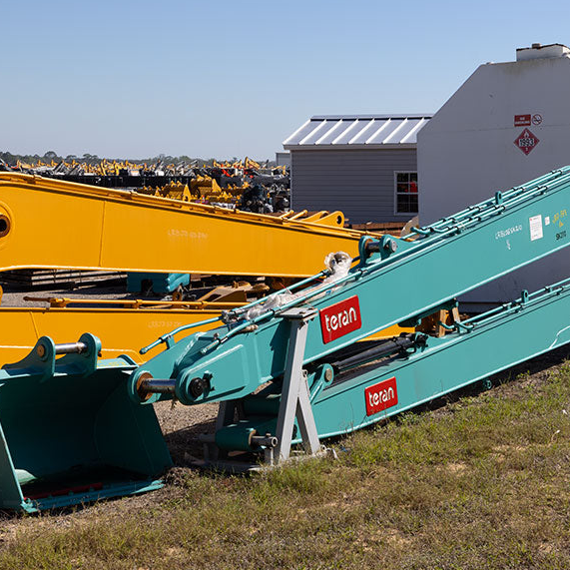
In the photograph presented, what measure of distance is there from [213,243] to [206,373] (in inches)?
142

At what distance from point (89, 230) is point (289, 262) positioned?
2.59 meters

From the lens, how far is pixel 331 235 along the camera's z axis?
1089 centimetres

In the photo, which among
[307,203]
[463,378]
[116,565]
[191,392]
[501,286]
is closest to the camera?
[116,565]

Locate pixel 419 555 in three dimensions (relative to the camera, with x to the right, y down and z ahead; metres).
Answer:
(0.69, 1.39, 4.96)

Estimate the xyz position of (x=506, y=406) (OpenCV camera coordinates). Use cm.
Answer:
(189, 104, 827)

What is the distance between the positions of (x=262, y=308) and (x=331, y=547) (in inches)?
82.3

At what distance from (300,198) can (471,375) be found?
708 inches

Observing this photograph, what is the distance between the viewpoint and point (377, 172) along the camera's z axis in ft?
81.0

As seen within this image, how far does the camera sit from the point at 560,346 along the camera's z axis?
10.2 m

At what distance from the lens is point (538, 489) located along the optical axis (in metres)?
5.92

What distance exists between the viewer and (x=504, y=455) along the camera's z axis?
6785mm

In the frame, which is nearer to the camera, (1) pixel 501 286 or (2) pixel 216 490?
(2) pixel 216 490

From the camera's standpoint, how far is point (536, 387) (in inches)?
356

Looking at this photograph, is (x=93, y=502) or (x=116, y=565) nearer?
(x=116, y=565)

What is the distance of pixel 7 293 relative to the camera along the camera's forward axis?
712 inches

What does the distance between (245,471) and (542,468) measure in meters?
1.97

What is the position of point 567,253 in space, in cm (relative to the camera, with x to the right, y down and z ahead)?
(351, -40, 1207)

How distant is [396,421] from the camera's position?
7.94 metres

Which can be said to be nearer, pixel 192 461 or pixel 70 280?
pixel 192 461

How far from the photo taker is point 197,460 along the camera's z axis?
688cm

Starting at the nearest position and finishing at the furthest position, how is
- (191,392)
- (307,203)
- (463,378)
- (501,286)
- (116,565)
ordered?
(116,565)
(191,392)
(463,378)
(501,286)
(307,203)

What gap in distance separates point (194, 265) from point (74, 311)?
1.35 metres
